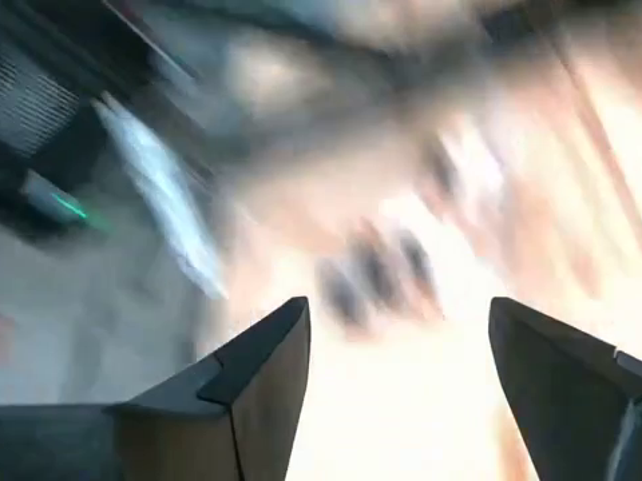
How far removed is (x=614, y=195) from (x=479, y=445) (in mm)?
156

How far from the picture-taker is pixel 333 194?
341 millimetres

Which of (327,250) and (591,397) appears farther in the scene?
(327,250)

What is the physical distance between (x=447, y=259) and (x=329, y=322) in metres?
0.090

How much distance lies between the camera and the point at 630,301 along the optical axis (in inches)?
8.06

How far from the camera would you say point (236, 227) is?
385 mm

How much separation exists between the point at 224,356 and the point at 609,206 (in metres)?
0.237

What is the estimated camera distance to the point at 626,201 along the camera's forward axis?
224 mm

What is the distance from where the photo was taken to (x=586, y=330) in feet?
0.691

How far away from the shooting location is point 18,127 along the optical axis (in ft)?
1.550

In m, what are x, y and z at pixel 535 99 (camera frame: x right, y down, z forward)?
(0.145, -0.095, 0.279)

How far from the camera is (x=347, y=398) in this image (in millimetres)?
267

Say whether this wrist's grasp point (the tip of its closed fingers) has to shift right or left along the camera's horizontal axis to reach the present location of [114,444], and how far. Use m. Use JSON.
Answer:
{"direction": "left", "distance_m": 0.039}

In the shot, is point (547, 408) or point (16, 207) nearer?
point (547, 408)

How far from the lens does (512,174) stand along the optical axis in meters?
0.267

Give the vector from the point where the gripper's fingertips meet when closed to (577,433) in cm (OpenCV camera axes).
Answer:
(2.0, 1.3, -4.1)

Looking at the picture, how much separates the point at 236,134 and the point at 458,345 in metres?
0.269

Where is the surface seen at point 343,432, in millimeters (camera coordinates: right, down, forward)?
(14, 115, 260)

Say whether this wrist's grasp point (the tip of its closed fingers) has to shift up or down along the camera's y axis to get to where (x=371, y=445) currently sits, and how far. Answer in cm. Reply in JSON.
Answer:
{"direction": "down", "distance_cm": 10.0}

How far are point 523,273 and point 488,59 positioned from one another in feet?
0.561

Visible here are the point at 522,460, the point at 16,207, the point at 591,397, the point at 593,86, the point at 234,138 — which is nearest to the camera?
the point at 591,397

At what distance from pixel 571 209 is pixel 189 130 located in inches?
11.57

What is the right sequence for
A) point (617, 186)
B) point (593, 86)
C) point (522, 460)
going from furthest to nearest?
1. point (593, 86)
2. point (617, 186)
3. point (522, 460)

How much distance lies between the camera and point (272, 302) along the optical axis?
0.329 metres

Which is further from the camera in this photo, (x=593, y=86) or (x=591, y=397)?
(x=593, y=86)

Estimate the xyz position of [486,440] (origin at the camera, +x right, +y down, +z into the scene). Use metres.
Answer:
(0.085, 0.103, 0.217)

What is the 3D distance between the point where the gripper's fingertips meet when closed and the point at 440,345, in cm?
15.6
